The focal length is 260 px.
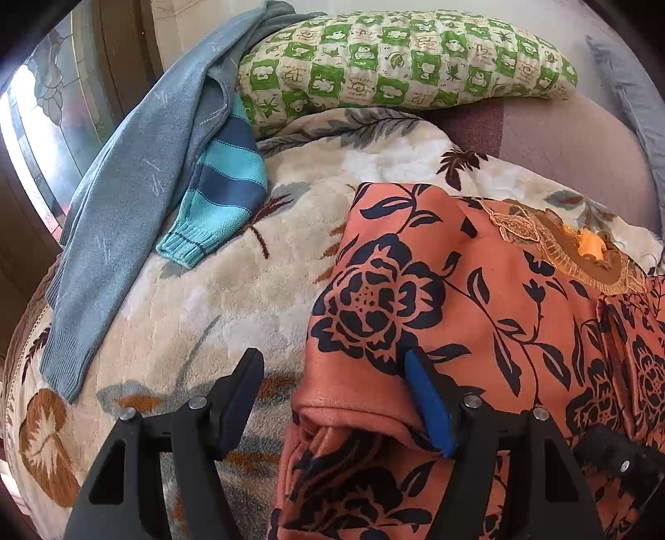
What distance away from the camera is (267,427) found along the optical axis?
4.46 inches

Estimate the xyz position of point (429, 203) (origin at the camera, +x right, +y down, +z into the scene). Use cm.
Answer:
(6.2, -5.1, 14.5)

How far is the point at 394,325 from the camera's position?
113 mm

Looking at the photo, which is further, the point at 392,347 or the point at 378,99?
the point at 378,99

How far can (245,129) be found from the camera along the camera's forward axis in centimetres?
23.5

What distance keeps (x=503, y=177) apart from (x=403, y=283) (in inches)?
10.47

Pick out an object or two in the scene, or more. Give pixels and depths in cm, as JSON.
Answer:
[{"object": "grey-blue sweater", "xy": [137, 175], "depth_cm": 20.7}, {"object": "orange flowered garment", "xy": [477, 315], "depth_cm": 12.2}, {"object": "leaf-patterned blanket", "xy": [233, 290], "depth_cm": 16.6}, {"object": "blue-striped knit", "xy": [224, 187], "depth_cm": 23.7}]

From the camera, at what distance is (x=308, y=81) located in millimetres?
225

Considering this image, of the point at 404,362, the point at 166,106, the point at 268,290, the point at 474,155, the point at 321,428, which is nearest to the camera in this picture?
the point at 321,428

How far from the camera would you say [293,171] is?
0.25m

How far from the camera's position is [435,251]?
0.433 ft

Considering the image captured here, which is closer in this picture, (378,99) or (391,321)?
(391,321)

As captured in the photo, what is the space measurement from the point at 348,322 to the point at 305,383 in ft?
0.10

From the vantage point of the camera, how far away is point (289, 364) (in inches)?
5.33

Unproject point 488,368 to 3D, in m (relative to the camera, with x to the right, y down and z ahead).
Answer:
(0.080, 0.042, 0.107)

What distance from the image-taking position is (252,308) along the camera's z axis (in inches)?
6.20

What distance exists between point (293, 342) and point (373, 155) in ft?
0.75

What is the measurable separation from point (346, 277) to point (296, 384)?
0.206 ft
